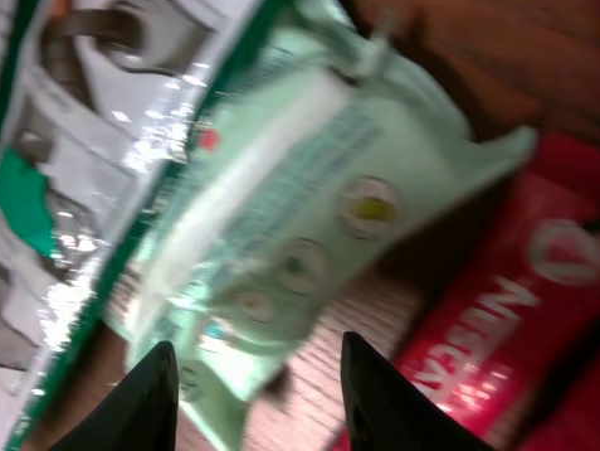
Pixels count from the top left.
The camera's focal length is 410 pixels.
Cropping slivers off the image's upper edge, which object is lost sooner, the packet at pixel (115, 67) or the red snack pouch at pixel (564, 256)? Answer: the packet
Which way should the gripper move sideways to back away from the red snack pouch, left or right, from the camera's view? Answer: left
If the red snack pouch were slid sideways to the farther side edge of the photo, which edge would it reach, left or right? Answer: left
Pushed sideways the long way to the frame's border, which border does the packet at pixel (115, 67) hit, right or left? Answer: right
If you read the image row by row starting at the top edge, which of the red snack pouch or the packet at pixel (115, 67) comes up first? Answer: the packet
